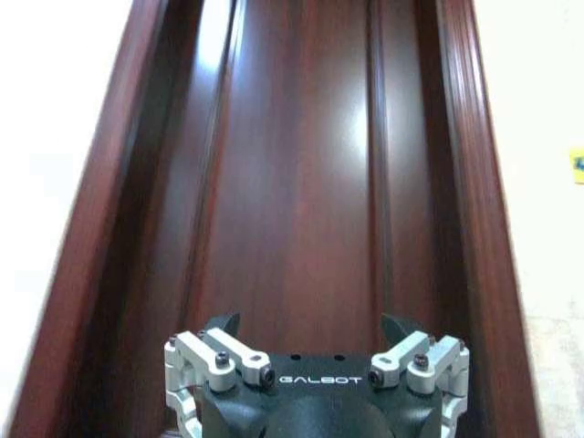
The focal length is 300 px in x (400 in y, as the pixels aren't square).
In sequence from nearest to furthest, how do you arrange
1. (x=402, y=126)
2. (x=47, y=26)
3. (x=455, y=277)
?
(x=47, y=26) → (x=455, y=277) → (x=402, y=126)

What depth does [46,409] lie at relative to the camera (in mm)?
444

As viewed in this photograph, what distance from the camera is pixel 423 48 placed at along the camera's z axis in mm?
785

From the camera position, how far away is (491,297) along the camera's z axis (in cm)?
50.9

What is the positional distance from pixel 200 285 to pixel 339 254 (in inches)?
11.80

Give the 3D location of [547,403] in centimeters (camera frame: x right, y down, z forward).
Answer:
(38.9, 20.9, 45.6)

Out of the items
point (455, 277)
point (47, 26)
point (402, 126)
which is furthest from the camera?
point (402, 126)

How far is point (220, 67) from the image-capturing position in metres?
0.782

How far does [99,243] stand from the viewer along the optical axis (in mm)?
524

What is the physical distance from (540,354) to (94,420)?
74.8 centimetres

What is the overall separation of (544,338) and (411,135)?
0.403 m

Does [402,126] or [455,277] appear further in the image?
[402,126]

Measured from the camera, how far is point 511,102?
2.052 ft

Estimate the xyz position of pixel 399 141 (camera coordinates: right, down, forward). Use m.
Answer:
(0.251, -0.148, 0.717)

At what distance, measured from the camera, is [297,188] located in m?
0.689

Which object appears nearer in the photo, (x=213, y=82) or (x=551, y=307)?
(x=551, y=307)

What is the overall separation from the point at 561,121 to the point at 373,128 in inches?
14.81

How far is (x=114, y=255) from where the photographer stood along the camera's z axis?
549mm

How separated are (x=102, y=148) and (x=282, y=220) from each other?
1.223ft

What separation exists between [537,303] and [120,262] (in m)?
0.750

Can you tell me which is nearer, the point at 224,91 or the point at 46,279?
the point at 46,279

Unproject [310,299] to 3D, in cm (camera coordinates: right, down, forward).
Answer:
(3.2, 11.8, 61.3)

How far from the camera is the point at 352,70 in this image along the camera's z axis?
30.81 inches
